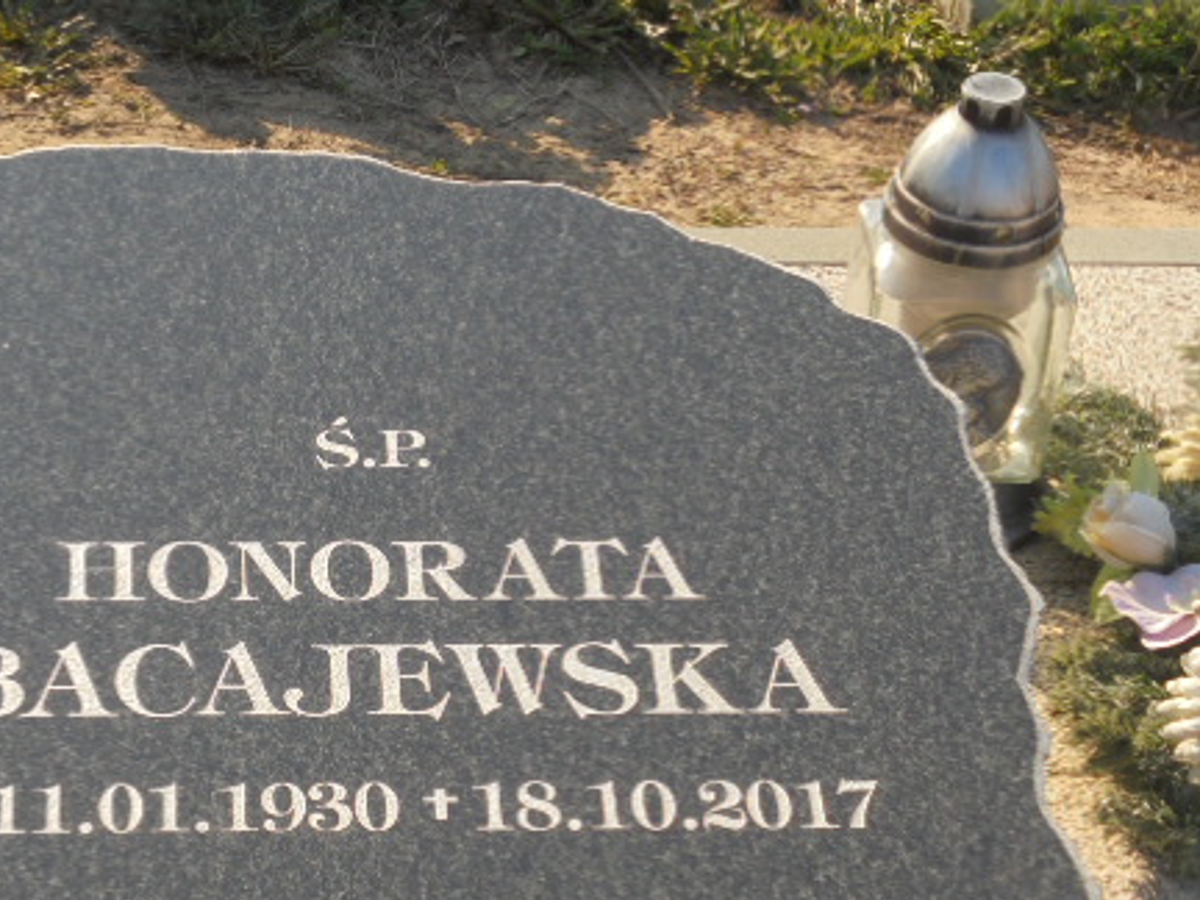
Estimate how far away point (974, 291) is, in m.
1.975
